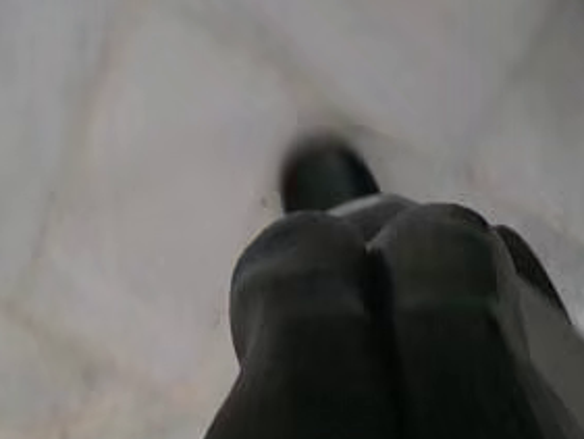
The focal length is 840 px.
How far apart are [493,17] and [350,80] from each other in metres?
0.11

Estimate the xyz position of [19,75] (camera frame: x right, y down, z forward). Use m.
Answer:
(-0.199, -0.104, 0.615)

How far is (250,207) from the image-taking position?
61.5 cm

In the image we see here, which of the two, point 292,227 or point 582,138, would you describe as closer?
point 292,227

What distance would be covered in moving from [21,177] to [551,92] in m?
0.39

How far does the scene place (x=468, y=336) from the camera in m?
0.07

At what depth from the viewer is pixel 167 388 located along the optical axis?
62.4 centimetres

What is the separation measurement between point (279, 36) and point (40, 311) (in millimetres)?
268

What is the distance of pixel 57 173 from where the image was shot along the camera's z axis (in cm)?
61.8

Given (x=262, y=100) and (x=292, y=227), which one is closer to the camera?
(x=292, y=227)

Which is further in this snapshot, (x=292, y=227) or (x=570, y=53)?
(x=570, y=53)

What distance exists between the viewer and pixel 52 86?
2.016 ft

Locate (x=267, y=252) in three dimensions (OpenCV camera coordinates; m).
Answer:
(-0.003, 0.004, 0.090)

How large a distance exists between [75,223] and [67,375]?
0.11 m

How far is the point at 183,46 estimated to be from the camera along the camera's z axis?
1.998 feet

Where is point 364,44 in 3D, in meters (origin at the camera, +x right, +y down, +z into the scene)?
(0.053, -0.125, 0.605)

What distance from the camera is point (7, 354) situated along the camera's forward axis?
2.061ft

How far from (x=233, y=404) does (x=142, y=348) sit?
1.865 feet

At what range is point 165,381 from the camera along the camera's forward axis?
2.048ft

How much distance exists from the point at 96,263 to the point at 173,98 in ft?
0.44

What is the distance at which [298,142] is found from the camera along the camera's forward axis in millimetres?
611
